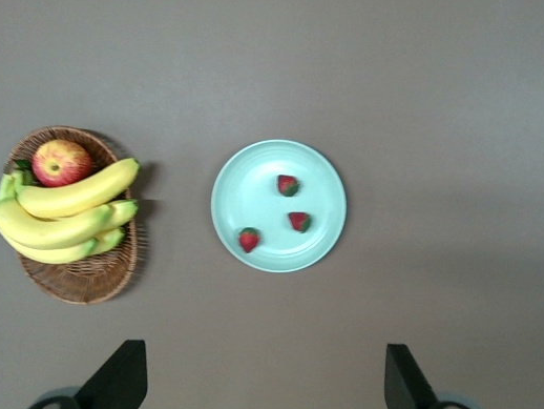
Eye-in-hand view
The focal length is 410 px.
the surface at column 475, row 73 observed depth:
56 cm
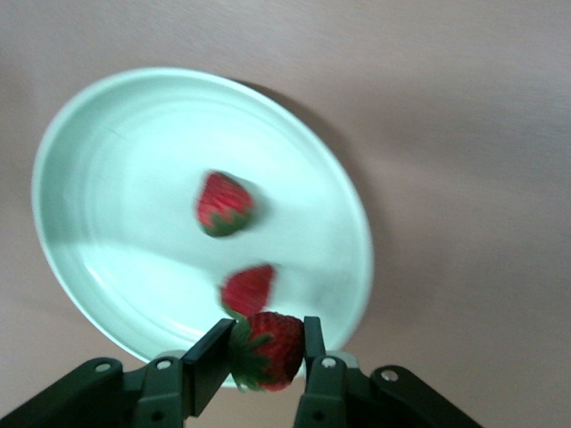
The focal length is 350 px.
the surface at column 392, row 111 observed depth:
17 cm
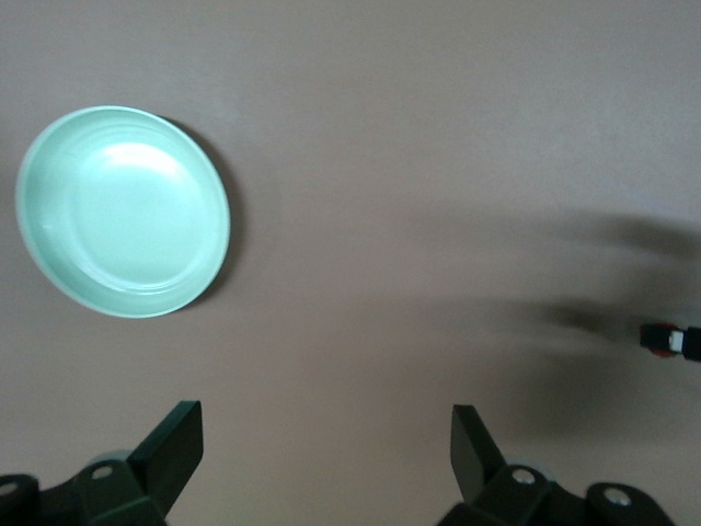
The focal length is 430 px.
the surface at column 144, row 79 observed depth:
39 cm
